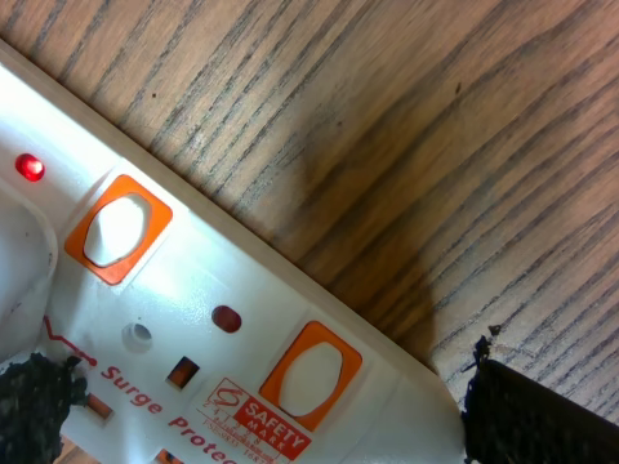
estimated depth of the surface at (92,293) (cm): 9.1
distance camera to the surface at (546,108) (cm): 10.6
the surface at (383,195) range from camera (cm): 11.1
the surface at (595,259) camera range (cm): 11.3
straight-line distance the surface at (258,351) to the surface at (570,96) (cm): 9.5
